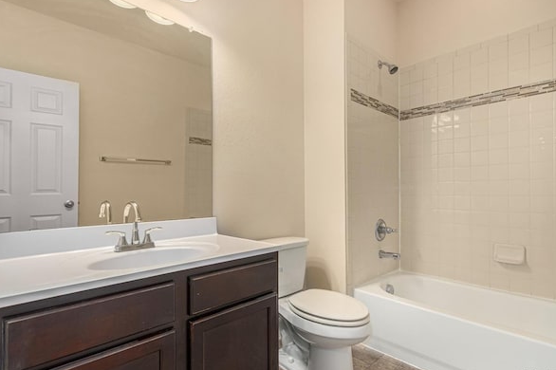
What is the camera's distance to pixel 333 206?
214 cm

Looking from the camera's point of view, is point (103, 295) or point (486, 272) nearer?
point (103, 295)

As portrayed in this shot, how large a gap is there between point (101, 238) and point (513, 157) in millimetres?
2507

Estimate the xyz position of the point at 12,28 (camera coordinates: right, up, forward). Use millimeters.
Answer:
(-1005, 592, 1152)

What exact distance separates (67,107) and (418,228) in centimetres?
250

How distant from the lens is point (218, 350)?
3.63ft

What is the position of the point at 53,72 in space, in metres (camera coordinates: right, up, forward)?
(-0.91, 0.45, 1.23)

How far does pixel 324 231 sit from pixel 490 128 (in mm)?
1390

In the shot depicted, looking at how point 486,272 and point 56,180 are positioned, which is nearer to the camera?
point 56,180

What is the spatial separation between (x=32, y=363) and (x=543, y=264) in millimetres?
2596

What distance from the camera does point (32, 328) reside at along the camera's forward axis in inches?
28.9

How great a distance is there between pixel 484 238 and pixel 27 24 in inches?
112

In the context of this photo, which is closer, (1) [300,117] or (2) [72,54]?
(2) [72,54]

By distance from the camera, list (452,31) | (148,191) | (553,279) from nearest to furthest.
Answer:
(148,191)
(553,279)
(452,31)

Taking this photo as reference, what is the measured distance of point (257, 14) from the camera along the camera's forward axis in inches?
77.9

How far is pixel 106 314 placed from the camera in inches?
33.4

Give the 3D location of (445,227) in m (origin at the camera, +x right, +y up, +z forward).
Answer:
(1.32, -0.33, 2.40)

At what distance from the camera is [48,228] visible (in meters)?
1.20

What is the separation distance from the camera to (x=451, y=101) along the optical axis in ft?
7.74

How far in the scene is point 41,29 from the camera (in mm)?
1205

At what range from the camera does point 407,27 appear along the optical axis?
8.60 ft

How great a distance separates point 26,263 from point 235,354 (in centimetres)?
79

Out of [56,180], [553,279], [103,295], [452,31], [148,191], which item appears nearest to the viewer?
[103,295]
